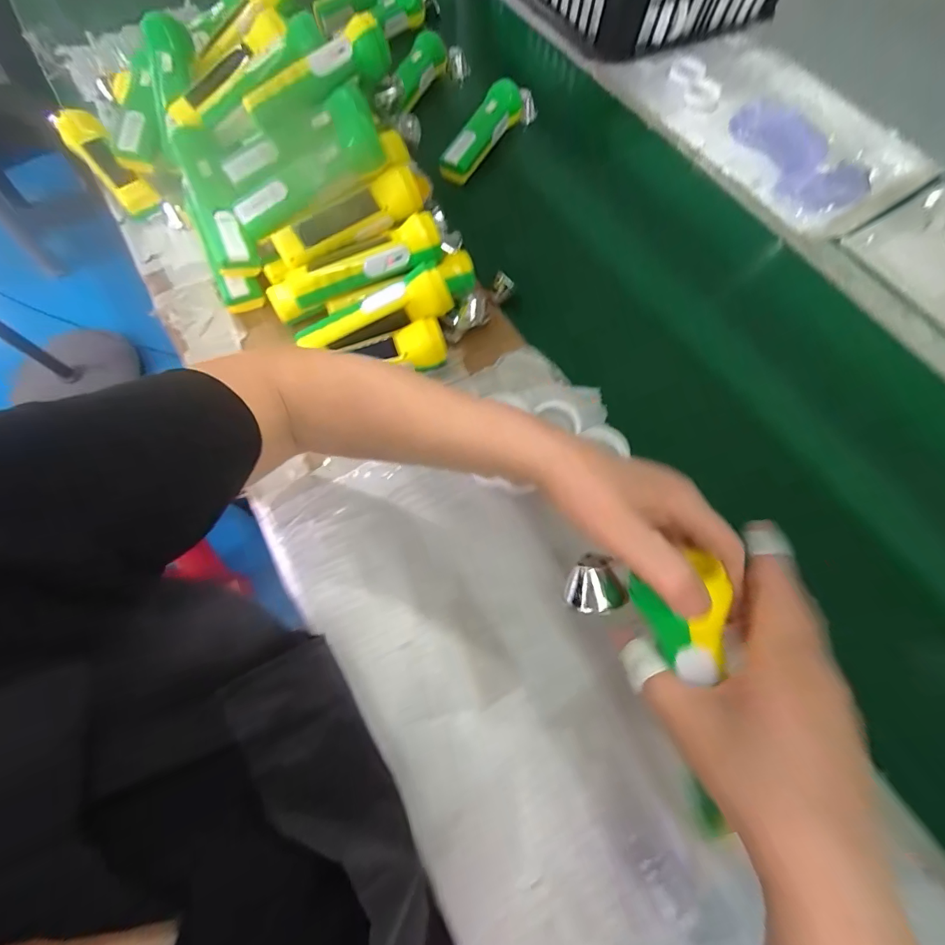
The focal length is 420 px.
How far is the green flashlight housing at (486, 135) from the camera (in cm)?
60.0
